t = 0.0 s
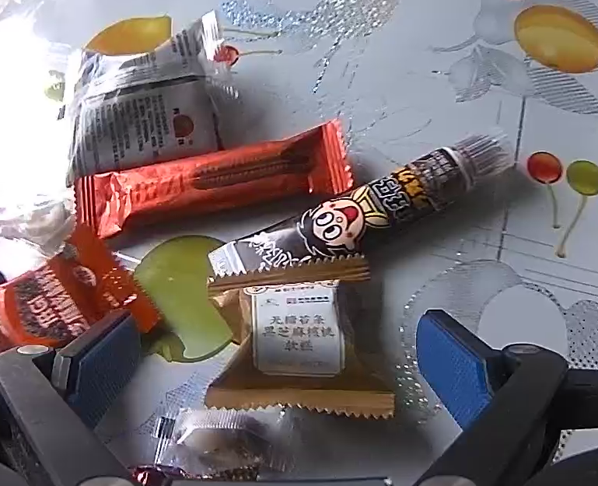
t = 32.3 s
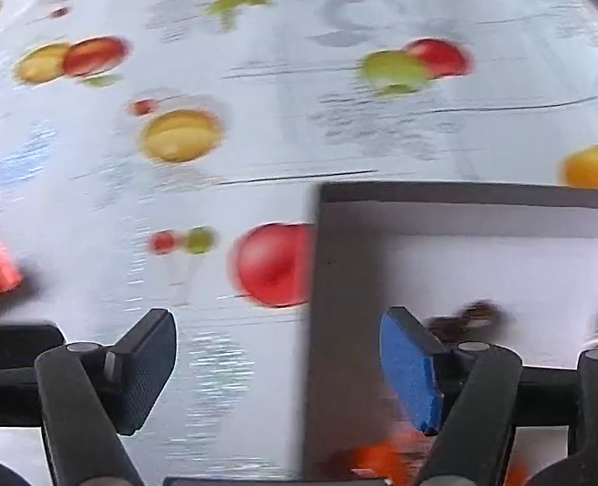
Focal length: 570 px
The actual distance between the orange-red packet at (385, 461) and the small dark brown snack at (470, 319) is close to 0.087m.
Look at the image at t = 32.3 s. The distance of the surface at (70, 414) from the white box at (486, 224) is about 0.267m.
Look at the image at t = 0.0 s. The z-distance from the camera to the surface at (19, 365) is 0.085m.
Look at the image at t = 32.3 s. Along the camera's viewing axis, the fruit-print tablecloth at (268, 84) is 0.407m out.
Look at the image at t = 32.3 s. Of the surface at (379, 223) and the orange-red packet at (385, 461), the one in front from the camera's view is the orange-red packet at (385, 461).
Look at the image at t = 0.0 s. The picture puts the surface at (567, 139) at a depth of 0.248m.
